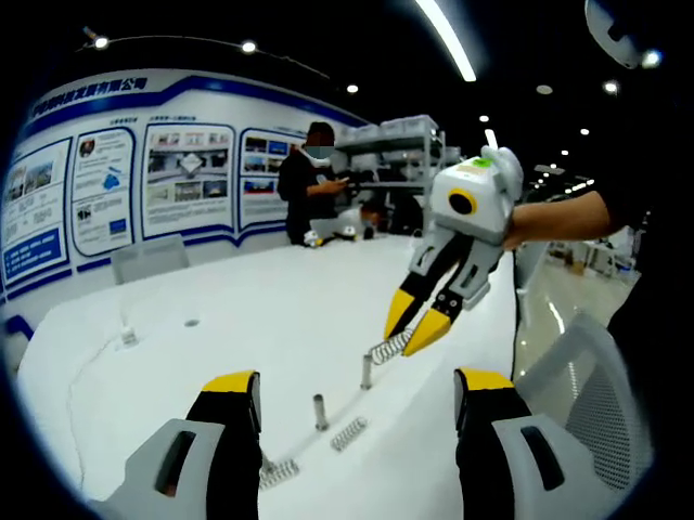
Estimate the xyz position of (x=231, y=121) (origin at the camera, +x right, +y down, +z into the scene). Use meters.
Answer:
(-1.223, -1.439, 1.730)

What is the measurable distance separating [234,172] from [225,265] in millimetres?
1516

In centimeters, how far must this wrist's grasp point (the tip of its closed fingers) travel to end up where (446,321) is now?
9.3

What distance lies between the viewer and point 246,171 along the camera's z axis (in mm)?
2035

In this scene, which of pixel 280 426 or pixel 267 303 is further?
pixel 267 303

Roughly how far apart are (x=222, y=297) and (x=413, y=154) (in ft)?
10.311

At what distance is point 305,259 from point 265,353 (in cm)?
69.2

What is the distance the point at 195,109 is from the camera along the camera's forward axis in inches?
54.92

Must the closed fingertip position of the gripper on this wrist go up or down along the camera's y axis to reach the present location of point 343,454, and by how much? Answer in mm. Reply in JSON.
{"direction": "down", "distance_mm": 149}

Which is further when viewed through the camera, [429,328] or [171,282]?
[171,282]

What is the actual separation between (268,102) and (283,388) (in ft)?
9.041

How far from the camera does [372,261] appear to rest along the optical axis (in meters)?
0.994

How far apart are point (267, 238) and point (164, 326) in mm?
2140

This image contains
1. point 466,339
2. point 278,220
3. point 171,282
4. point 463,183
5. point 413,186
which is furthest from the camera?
point 278,220

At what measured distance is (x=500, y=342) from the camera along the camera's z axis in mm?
380

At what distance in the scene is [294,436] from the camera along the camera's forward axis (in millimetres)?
210

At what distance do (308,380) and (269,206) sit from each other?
7.760 feet

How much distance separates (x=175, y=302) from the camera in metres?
0.517

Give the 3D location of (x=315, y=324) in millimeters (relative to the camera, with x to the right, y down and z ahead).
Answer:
(-83, 126, 476)

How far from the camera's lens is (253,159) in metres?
2.057

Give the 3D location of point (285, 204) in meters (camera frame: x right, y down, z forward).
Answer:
(-0.786, -0.709, 2.514)

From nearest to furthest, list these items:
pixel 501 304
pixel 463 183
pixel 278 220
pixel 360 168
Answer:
1. pixel 463 183
2. pixel 501 304
3. pixel 278 220
4. pixel 360 168

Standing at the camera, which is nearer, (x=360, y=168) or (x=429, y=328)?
(x=429, y=328)

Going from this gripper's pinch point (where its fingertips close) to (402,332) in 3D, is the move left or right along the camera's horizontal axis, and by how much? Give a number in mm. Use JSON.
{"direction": "right", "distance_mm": 45}

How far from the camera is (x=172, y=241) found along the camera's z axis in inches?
34.45

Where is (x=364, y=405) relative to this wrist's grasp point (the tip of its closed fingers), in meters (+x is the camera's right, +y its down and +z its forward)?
(0.011, 0.128, 0.150)

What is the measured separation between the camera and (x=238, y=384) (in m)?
0.085
